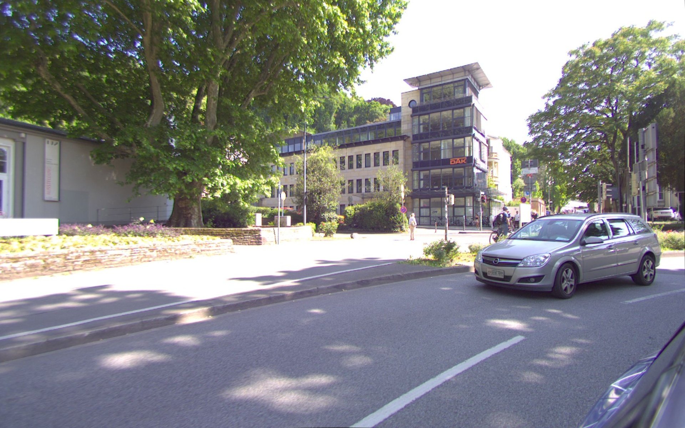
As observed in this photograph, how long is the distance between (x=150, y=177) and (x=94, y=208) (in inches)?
233

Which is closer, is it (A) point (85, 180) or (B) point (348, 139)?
(A) point (85, 180)

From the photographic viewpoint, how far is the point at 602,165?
48.0 m

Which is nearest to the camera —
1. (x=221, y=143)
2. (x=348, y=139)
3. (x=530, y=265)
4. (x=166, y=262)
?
(x=530, y=265)

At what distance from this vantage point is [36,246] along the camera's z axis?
8.37 m

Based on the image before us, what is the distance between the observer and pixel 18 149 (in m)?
17.4

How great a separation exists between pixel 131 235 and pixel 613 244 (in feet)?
41.1

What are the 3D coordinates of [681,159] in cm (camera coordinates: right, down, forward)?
(2937, -414, 3030)

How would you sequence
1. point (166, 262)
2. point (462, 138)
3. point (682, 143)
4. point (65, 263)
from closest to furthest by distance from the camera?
1. point (65, 263)
2. point (166, 262)
3. point (682, 143)
4. point (462, 138)

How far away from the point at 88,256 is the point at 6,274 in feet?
5.18

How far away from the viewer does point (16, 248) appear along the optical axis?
8088 millimetres

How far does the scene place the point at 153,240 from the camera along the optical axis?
1067 centimetres

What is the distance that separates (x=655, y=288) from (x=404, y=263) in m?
5.12

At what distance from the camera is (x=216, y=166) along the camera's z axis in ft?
64.5

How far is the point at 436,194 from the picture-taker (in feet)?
137

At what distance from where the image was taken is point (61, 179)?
19152 millimetres

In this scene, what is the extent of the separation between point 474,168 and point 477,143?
3.34 meters

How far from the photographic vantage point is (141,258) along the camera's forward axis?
395 inches

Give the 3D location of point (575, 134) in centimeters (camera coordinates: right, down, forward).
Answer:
(2433, -739, 3624)

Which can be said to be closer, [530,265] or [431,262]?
[530,265]

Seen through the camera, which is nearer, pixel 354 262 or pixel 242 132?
pixel 354 262

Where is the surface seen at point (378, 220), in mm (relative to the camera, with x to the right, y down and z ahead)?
(3710, 934, 32343)

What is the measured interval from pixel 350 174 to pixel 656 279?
4288 cm
